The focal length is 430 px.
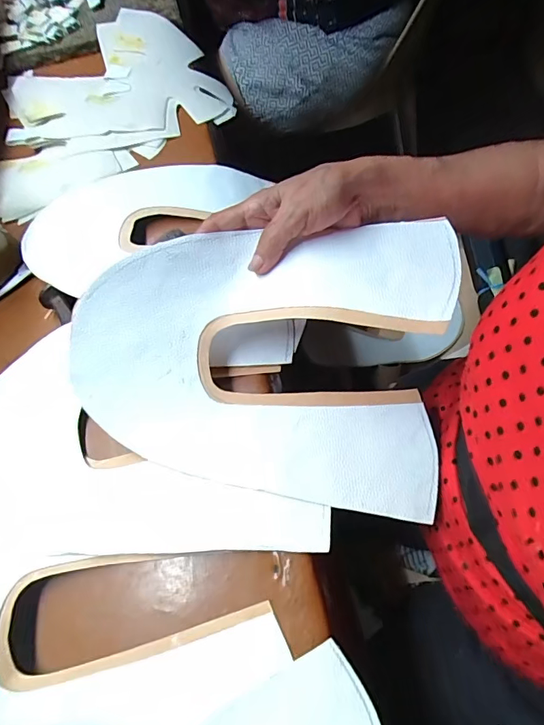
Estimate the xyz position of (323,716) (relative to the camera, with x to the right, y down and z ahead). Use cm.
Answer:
(3.2, 22.3, 27.8)

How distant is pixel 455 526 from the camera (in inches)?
13.22

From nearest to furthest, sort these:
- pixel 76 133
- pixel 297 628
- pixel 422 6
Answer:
pixel 297 628 → pixel 76 133 → pixel 422 6

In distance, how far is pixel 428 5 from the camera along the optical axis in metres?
0.650

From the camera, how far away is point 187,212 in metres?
0.458

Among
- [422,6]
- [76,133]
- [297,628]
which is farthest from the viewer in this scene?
[422,6]

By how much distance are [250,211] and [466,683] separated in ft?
1.420

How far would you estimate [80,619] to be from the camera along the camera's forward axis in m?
0.321

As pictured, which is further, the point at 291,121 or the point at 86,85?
the point at 291,121

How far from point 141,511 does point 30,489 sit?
0.306ft

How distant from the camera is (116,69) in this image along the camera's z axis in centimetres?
56.3

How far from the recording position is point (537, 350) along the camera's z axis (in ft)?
0.768

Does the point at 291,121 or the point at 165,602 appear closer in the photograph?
the point at 165,602

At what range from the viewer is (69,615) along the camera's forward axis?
323 mm

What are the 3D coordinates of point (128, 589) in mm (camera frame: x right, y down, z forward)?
(-106, 167, 327)

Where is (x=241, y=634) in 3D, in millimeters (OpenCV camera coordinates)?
(-21, 187, 302)

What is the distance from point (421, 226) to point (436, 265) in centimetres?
3.7

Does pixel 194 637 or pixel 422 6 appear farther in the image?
pixel 422 6

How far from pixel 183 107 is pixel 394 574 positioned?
2.007 feet

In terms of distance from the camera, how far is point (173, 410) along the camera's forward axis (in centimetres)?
35.6

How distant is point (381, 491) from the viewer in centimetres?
33.9

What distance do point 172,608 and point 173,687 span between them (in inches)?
1.80

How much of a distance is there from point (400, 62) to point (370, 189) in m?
0.576
